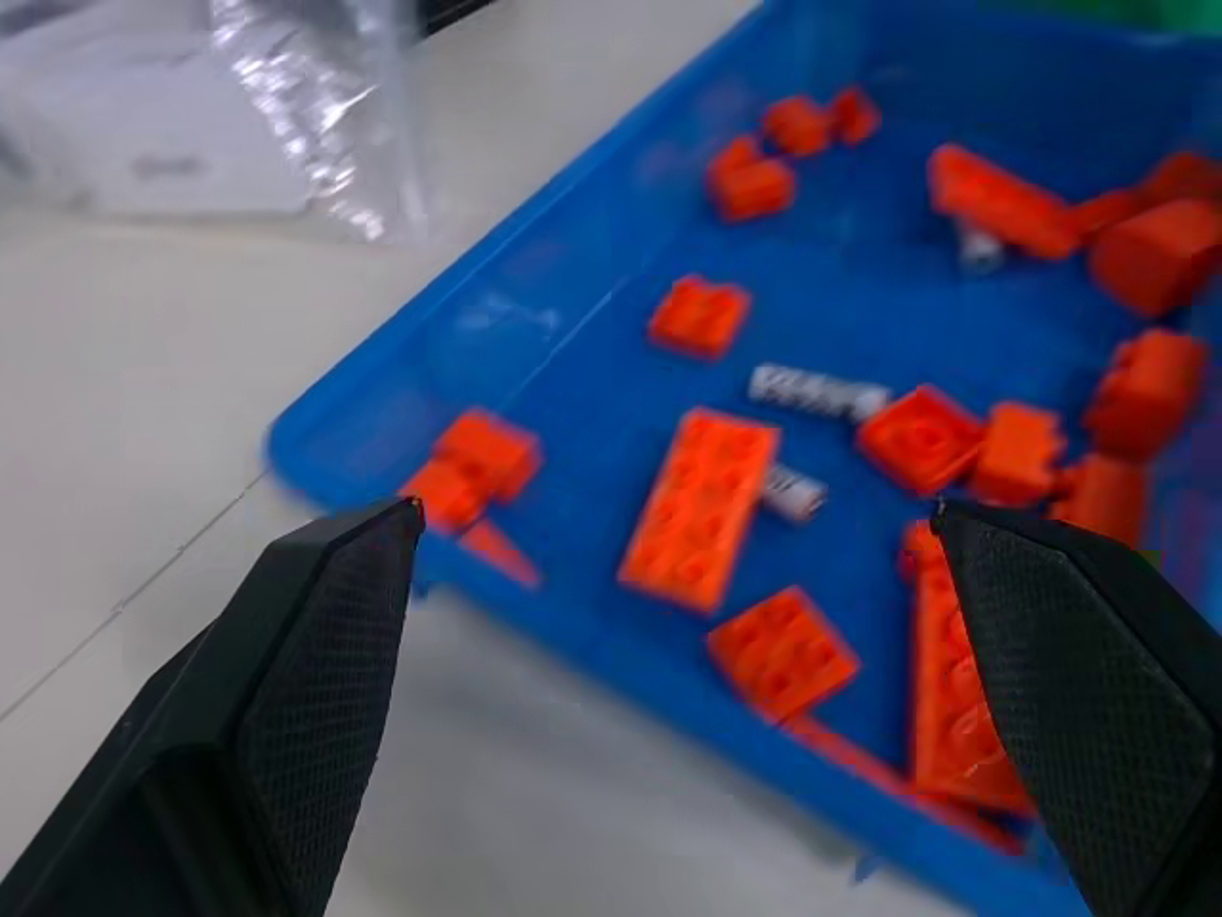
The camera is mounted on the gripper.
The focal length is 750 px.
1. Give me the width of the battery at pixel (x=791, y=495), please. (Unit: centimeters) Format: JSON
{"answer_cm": 1.8}
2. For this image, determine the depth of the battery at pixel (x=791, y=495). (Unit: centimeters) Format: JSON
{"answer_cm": 23.0}
